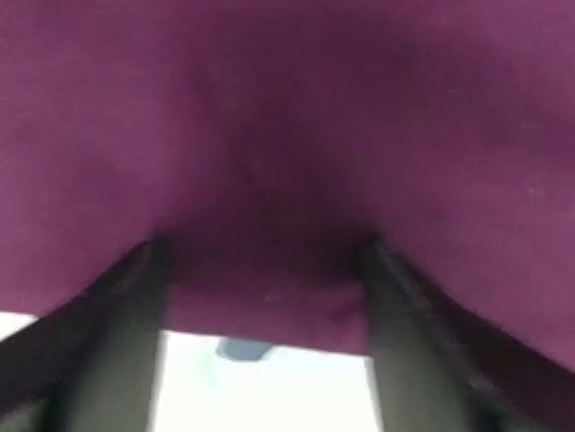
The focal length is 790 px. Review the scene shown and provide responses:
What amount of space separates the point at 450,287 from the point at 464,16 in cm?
5.6

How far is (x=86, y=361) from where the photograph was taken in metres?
0.09

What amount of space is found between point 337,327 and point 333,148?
43 millimetres

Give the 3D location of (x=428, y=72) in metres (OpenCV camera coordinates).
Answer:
(0.023, -0.024, 0.129)

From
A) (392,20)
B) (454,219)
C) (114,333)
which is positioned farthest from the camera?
(454,219)

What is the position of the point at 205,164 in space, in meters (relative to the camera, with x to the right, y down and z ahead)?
(-0.015, -0.009, 0.141)

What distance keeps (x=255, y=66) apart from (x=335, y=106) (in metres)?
0.01

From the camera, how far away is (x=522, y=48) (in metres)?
0.13

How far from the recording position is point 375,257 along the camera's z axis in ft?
0.45

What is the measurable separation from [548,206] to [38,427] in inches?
4.04

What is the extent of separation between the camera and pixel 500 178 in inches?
5.55

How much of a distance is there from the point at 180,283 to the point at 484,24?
2.99 inches

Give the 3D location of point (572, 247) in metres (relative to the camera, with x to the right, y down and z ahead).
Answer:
(0.054, 0.006, 0.149)

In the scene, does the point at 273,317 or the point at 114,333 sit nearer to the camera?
the point at 114,333

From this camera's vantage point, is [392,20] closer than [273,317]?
Yes

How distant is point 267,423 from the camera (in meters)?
0.18

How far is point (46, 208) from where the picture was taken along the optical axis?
5.84 inches

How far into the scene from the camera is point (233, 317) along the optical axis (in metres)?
0.16

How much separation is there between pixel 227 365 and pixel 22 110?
7.1 centimetres

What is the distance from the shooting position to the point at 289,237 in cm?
14.8

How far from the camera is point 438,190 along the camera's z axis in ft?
0.47

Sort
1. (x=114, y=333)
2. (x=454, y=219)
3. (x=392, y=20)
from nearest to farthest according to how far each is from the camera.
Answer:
(x=114, y=333) → (x=392, y=20) → (x=454, y=219)
